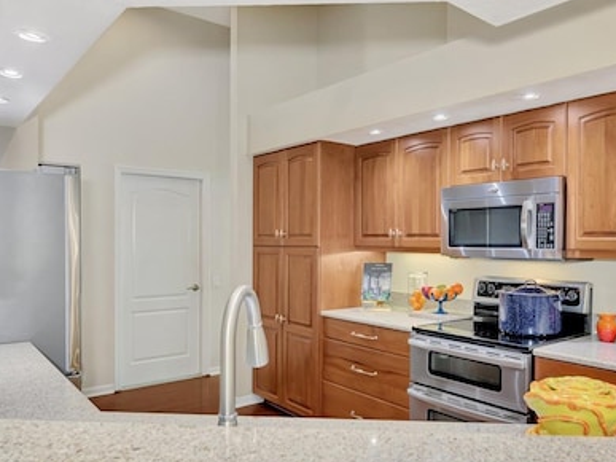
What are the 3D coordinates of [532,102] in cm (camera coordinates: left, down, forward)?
(-116, -66, 253)

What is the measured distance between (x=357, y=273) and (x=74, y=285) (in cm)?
207

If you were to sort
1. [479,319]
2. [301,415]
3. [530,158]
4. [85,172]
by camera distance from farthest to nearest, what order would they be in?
[85,172], [301,415], [479,319], [530,158]

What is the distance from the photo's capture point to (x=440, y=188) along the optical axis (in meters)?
3.14

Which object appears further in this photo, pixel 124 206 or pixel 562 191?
pixel 124 206

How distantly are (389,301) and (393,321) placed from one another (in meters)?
0.61

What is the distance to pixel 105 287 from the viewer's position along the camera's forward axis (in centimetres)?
479

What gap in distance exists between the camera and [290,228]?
3962 mm

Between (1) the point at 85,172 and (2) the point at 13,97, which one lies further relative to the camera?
(1) the point at 85,172

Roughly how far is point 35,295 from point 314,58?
121 inches

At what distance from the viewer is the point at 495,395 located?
244cm

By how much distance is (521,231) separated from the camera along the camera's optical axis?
2.63 meters

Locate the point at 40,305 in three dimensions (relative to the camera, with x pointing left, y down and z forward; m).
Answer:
(1.46, 0.41, 2.93)

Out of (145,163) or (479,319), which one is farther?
(145,163)

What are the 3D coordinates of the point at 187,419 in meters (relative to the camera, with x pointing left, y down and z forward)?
(0.39, 0.61, 1.68)

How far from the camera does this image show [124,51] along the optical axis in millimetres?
4911

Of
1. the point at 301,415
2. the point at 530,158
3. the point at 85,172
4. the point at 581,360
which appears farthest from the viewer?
the point at 85,172

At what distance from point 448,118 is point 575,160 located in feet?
2.55

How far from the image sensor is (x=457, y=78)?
2642mm

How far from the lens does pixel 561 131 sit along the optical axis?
2493 millimetres

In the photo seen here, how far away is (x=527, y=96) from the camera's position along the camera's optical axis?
2444mm

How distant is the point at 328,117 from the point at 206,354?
294 centimetres

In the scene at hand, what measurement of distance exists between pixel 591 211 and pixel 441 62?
1110 mm
